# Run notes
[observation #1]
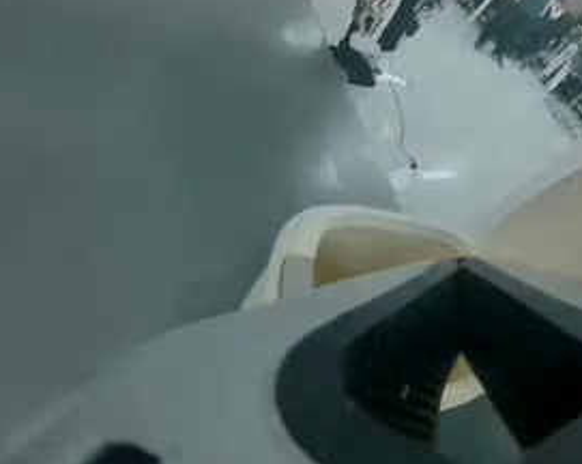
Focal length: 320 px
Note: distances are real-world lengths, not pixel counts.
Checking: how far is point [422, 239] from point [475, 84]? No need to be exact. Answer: 2748 millimeters
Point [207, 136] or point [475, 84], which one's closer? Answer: point [207, 136]
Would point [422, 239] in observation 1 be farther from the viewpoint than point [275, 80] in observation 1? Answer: no
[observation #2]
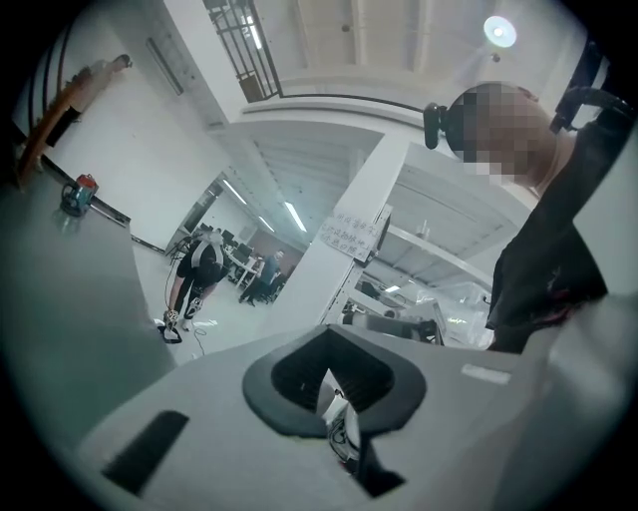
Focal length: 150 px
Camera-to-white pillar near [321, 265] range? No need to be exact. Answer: 732 millimeters
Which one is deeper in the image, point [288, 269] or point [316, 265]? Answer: point [288, 269]
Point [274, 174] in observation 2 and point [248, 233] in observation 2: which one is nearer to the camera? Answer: point [274, 174] in observation 2
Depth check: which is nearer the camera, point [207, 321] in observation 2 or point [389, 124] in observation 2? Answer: point [389, 124] in observation 2
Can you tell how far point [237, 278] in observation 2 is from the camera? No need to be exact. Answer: 4369 millimeters
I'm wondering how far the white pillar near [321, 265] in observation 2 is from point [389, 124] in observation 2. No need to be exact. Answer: 1460 millimeters
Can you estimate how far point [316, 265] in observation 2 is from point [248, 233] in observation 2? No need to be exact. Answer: 4625 millimeters
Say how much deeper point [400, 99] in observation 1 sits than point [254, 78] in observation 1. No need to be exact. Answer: 874 millimeters
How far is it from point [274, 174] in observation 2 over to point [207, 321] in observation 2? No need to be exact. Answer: 3080 millimeters
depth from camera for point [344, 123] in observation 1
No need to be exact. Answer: 1039 millimeters
